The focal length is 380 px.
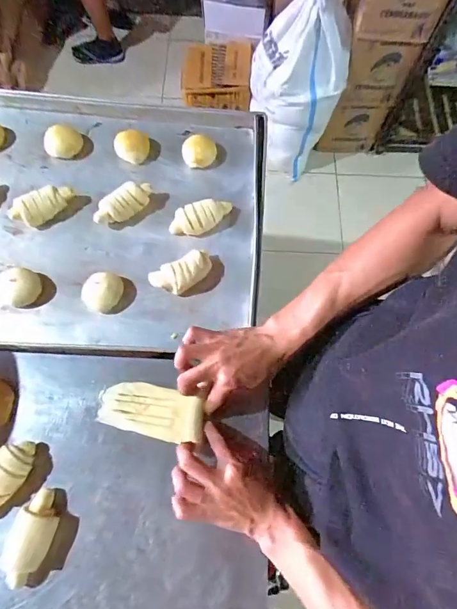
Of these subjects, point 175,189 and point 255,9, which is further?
point 255,9

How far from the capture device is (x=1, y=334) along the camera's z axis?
0.525 m

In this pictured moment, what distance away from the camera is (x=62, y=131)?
62.4 centimetres

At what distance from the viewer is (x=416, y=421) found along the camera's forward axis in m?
0.262

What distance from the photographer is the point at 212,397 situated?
46.6 centimetres

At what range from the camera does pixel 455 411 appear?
0.723 feet

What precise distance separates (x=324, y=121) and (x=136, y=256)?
1222mm

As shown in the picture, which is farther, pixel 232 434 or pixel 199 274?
pixel 199 274

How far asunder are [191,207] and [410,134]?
1574mm

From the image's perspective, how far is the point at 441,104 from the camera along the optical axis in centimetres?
159.0

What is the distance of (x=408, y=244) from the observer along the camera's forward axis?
0.406 metres

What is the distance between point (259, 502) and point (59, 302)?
14.90 inches

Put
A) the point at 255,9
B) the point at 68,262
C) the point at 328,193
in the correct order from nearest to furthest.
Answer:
the point at 68,262, the point at 255,9, the point at 328,193

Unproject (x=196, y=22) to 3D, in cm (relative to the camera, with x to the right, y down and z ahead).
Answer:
(-16.5, -144.2, 196.2)

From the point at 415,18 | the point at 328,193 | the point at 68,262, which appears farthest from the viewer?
the point at 328,193

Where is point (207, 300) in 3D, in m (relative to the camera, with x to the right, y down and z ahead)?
(-0.031, -0.006, 0.561)

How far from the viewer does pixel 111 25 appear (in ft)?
6.185

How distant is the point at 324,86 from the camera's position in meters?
1.375

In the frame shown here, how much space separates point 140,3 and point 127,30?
13.4 centimetres

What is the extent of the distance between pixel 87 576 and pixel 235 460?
22.9cm

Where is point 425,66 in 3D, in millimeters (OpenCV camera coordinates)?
(713, -858, 1385)

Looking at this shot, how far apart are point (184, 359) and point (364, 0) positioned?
4.381 feet

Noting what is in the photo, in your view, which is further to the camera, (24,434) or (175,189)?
(175,189)
